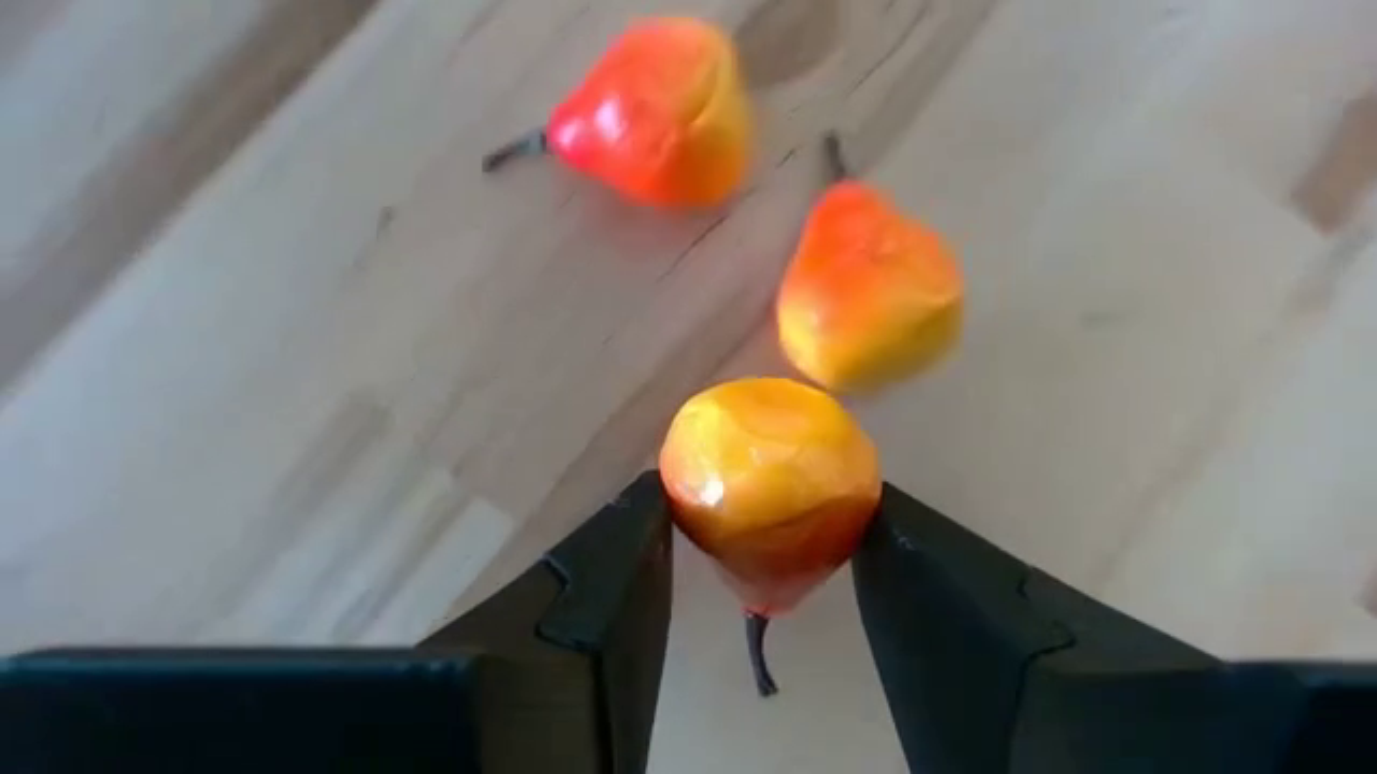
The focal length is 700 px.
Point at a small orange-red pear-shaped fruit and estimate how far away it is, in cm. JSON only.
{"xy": [769, 478], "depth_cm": 8.7}
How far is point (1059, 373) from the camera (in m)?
0.133
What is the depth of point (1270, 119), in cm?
14.0
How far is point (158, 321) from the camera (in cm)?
12.8
